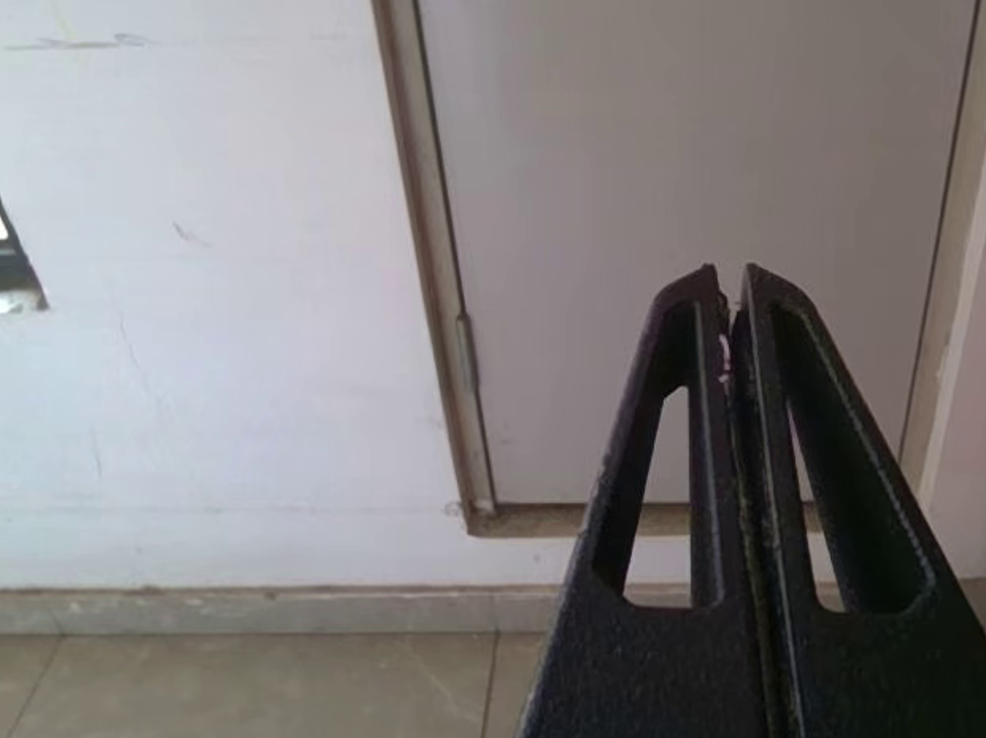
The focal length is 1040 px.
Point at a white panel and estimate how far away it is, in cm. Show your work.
Pixel: (699, 80)
Endpoints: (439, 131), (953, 131)
Apparent size = 953 − 439 = 514 px
Actual size ≈ 48.6 cm
Distance = focal length × actual size ÷ apparent size = 1040 × 48.6 ÷ 514 = 98.3 cm
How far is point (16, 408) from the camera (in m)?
1.180
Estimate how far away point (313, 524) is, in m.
1.285
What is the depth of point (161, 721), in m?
1.290
